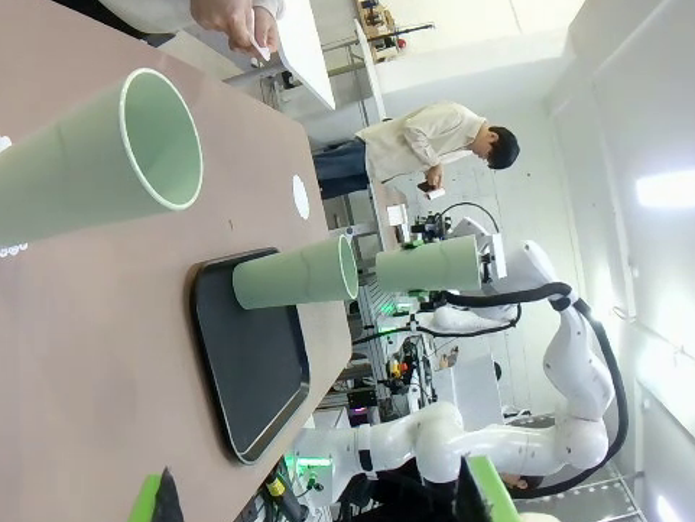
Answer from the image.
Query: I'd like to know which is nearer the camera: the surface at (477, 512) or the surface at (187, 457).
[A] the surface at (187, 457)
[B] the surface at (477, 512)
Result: B
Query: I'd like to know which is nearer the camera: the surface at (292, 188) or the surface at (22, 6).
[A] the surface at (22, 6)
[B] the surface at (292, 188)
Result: A
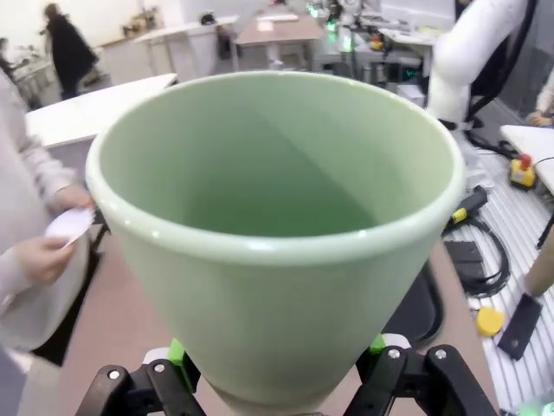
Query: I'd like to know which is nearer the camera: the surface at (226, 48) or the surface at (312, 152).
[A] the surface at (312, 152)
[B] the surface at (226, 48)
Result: A
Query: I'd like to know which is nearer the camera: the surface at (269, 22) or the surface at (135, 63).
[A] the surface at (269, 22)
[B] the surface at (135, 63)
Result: A
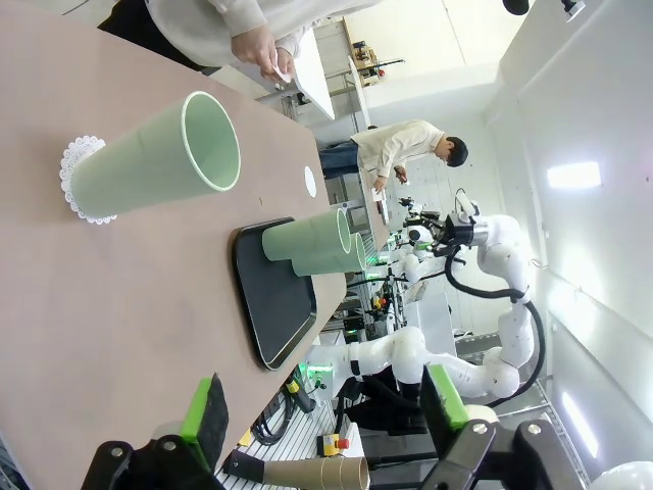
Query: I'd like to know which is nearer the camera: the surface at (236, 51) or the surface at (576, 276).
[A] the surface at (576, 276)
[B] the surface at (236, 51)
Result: B
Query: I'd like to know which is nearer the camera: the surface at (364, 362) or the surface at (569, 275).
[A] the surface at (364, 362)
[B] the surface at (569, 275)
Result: A
